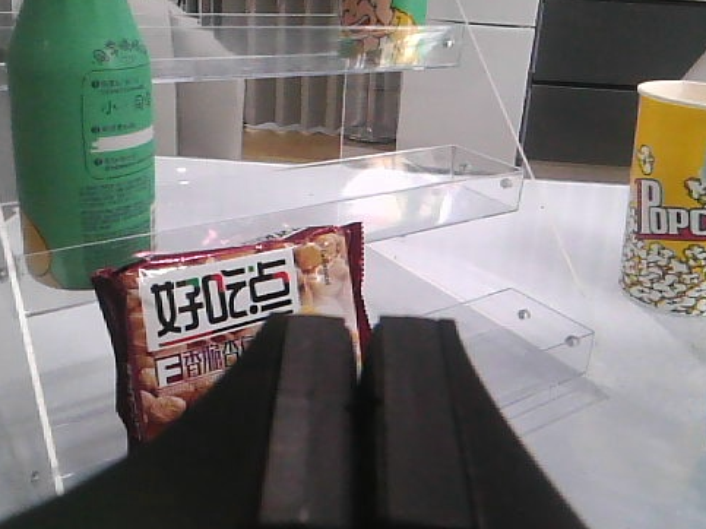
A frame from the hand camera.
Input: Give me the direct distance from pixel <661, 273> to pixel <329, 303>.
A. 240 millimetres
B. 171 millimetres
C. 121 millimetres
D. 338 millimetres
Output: D. 338 millimetres
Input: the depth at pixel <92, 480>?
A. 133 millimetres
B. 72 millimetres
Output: B. 72 millimetres
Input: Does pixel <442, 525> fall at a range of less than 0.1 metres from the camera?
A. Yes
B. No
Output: A. Yes
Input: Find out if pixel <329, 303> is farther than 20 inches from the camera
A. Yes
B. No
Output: B. No
